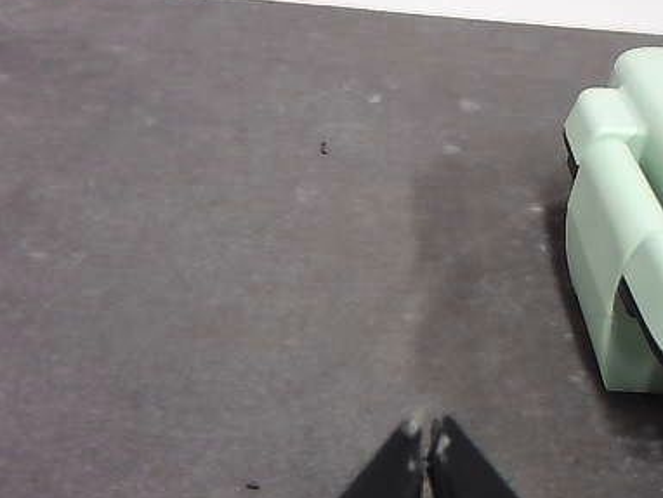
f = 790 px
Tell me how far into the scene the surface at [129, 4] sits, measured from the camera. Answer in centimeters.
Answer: 67
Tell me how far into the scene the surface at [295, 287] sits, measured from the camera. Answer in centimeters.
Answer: 35
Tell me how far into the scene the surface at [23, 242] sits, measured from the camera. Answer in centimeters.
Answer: 37
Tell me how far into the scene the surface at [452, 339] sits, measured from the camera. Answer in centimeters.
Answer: 32
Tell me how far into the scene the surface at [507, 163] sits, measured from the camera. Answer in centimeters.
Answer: 45
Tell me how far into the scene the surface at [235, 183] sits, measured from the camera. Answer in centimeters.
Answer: 42
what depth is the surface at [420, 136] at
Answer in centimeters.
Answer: 48
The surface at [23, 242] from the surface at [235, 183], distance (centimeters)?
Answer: 10
